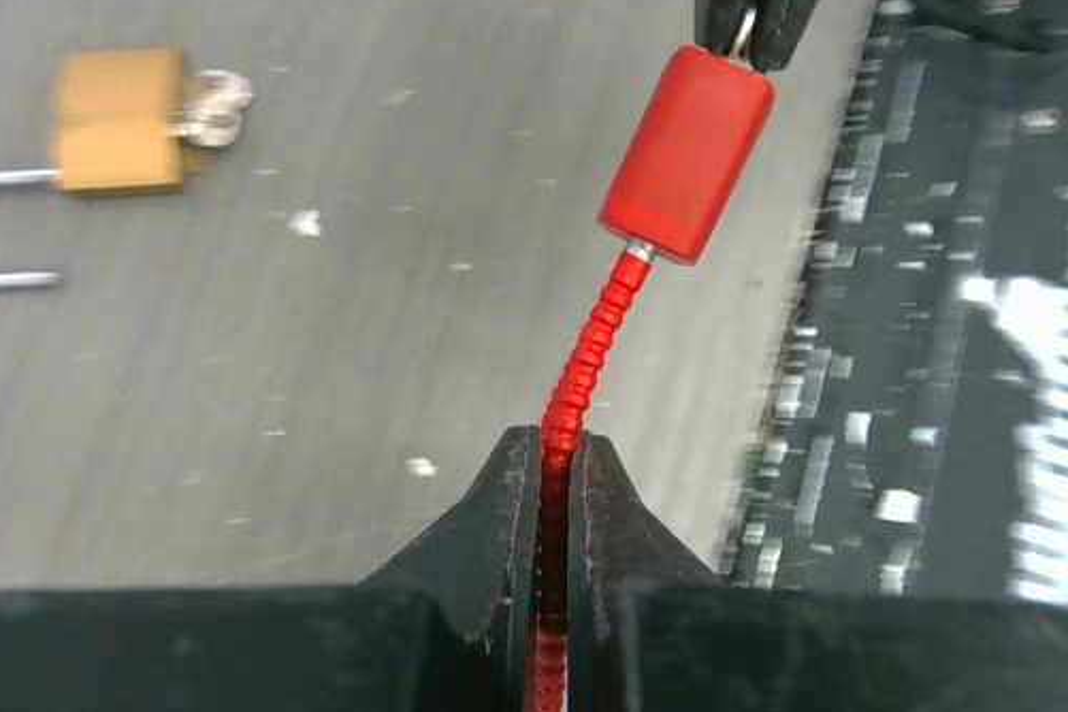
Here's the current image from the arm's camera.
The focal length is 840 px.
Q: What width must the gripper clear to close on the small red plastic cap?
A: 0.7 inches.
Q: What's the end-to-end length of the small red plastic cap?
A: 1.1 inches.
